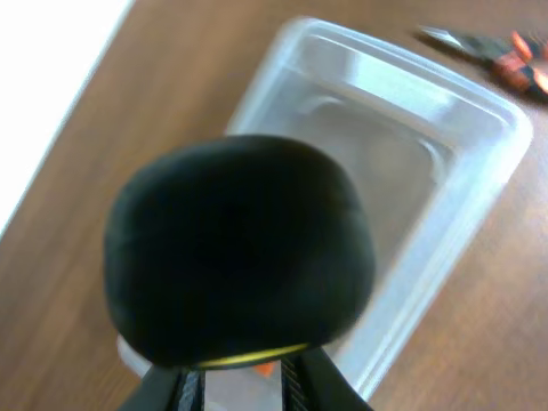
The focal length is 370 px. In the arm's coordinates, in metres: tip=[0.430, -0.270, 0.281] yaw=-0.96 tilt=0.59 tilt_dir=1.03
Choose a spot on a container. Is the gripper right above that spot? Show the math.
Container: at (426, 137)
Going straight down, the gripper lands at: (319, 261)
Offset right in the image: about 0.102 m
Offset up in the image: about 0.121 m
Image right, in the arm's axes = (cos(yaw), sin(yaw)) = (cos(-0.96), sin(-0.96)) = (0.574, -0.819)
Image up, in the arm's axes = (-sin(yaw), cos(yaw)) = (0.819, 0.574)
Move = offset right * image right + offset up * image up = 0.102 * (0.574, -0.819) + 0.121 * (0.819, 0.574) = (0.158, -0.014) m
New position = tip + move = (0.430, -0.270) + (0.158, -0.014) = (0.588, -0.284) m
Length of the move = sqrt(0.158^2 + (-0.014)^2) = 0.159 m
Lined up (within 0.02 m)? 0.159 >= 0.02, so no
